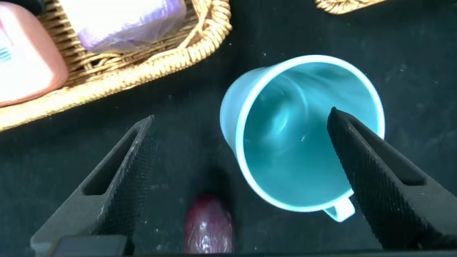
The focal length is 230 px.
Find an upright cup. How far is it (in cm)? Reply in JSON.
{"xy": [303, 132], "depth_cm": 17.5}
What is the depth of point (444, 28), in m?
0.226
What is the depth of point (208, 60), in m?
0.189
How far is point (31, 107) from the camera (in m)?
0.122
